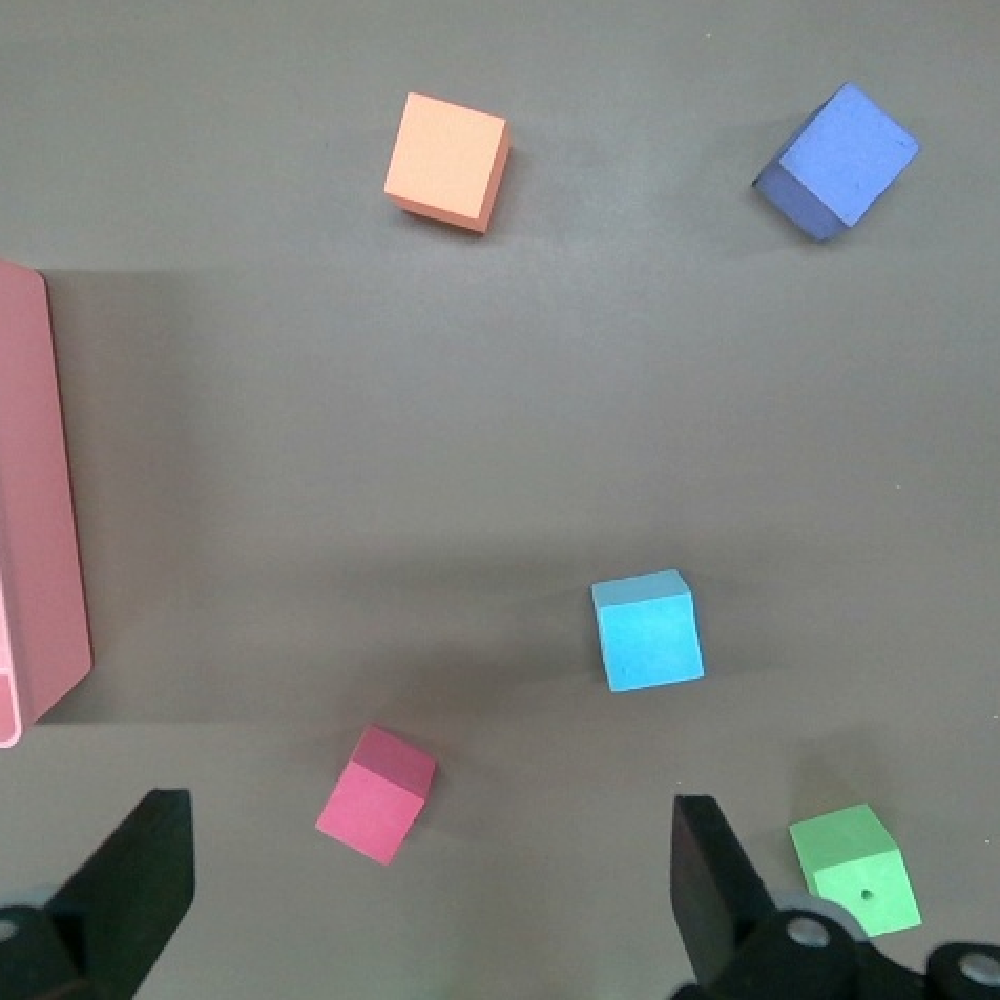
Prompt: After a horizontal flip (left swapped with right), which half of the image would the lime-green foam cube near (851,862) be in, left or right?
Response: Left

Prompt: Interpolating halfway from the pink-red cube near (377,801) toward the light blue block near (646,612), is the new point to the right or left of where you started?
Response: Right

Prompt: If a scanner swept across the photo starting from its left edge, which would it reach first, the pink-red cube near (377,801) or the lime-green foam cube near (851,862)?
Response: The pink-red cube

